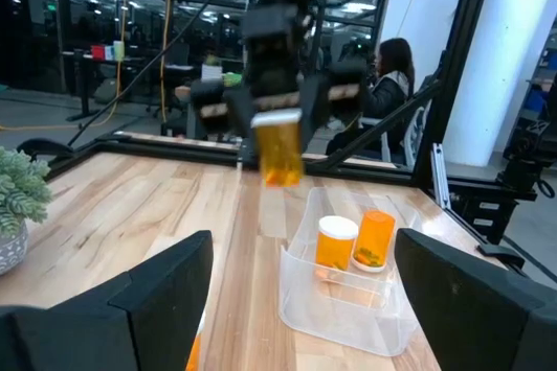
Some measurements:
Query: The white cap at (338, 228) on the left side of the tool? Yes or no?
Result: No.
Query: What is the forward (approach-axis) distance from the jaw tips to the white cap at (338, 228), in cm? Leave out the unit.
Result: 25.1
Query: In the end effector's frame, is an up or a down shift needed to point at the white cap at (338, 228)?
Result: down
